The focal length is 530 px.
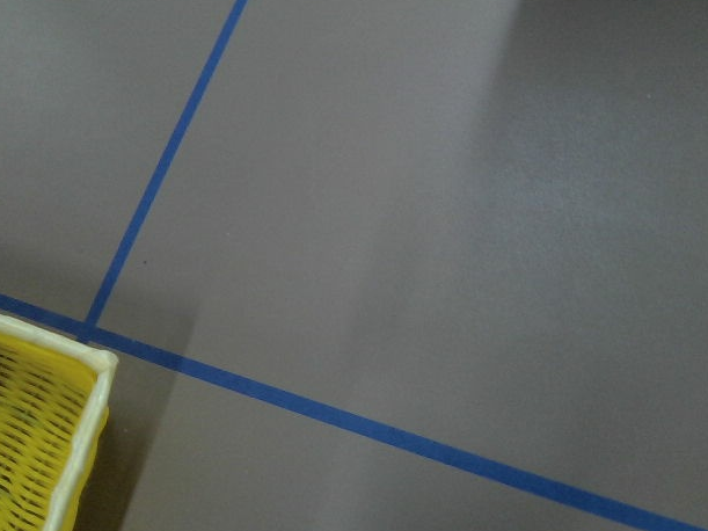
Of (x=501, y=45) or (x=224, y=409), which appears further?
(x=501, y=45)

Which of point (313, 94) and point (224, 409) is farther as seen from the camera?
point (313, 94)

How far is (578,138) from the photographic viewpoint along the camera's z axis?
1.102ft

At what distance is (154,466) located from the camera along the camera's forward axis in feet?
1.075

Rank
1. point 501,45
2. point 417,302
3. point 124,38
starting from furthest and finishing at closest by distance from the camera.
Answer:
point 124,38
point 501,45
point 417,302

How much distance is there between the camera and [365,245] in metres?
0.344

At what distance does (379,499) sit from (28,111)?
404mm

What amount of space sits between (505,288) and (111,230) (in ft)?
0.907

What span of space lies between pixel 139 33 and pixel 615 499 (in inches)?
18.46

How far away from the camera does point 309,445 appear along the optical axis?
31.4 cm

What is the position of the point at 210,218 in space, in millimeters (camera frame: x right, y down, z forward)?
(-100, -33, 373)

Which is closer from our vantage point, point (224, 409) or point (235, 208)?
point (224, 409)

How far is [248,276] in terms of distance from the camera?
13.93 inches

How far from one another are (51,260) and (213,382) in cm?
16.2

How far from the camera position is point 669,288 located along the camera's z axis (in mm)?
300

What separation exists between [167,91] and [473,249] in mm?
265

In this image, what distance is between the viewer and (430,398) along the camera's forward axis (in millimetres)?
308

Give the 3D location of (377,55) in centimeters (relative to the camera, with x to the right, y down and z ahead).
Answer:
(1.7, -15.1, 38.5)

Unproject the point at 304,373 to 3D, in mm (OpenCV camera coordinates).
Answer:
(-30, 66, 327)

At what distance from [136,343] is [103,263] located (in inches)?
2.64

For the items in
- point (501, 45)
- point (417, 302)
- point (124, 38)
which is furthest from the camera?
point (124, 38)

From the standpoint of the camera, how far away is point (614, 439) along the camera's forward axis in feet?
0.928

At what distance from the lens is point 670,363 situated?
28.8 cm
